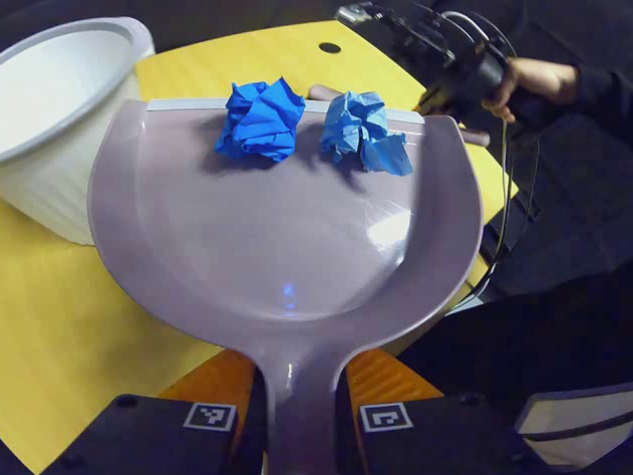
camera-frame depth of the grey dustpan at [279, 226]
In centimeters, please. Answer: 15 cm from the camera.
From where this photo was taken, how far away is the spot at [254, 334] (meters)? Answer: The camera is 0.12 m from the spot at [254, 334].
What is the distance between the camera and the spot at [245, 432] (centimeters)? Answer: Approximately 7 cm.
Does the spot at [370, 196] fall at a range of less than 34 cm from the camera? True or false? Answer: True.
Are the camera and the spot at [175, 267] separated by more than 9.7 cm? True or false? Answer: True.
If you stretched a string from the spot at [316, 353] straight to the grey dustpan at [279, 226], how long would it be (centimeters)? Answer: Roughly 7 cm in a straight line.
